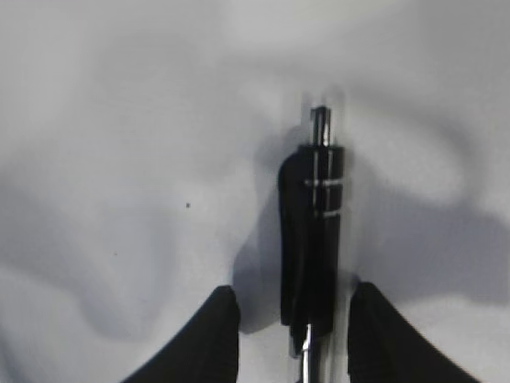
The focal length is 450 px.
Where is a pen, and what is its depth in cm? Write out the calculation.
Pixel: (310, 174)
Endpoints: (282, 272), (337, 274)
Span in pixels = sqrt((337 - 282)**2 + (274 - 272)**2) = 55 px
Actual span ~ 1.4 cm
Depth = focal length * actual span / span in pixels = 450 * 1.4 / 55 = 11.5 cm
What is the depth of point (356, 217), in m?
0.116
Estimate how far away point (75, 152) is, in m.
0.122
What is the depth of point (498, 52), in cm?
10.3
